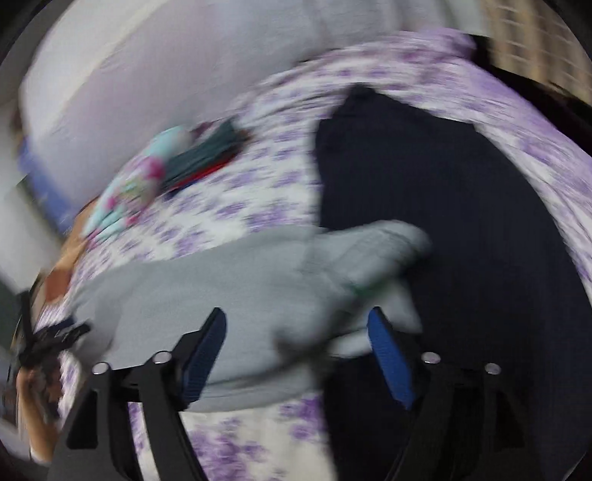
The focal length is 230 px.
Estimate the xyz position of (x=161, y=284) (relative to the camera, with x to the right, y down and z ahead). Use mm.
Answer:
(-207, 65, 316)

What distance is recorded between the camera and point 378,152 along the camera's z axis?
286 millimetres

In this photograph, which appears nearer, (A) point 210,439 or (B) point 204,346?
(B) point 204,346

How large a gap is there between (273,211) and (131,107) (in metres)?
0.863

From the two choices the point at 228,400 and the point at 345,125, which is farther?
the point at 345,125

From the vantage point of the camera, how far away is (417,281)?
16.7cm

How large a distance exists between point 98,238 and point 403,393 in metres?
0.937

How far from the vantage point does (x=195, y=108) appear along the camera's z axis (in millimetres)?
726

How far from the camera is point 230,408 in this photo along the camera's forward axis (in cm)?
16.8

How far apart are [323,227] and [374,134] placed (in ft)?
0.579

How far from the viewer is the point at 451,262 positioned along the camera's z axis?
0.159m

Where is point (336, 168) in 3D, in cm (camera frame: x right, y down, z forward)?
(5.5, -9.9, 30.9)

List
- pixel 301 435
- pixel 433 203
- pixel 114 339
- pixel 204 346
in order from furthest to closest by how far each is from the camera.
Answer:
pixel 114 339 > pixel 433 203 > pixel 301 435 > pixel 204 346

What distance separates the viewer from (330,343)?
6.84 inches

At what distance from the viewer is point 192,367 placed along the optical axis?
2.67 inches

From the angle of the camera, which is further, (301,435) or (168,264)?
(168,264)

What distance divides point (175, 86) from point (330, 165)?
2.443ft

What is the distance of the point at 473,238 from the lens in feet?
0.511

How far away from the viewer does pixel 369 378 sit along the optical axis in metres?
0.143

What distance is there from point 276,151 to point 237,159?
0.412ft

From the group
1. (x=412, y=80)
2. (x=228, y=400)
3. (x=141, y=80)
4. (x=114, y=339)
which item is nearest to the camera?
(x=228, y=400)

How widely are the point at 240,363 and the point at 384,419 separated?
5.05 inches

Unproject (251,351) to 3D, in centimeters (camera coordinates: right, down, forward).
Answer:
(-3.9, 9.6, 18.6)
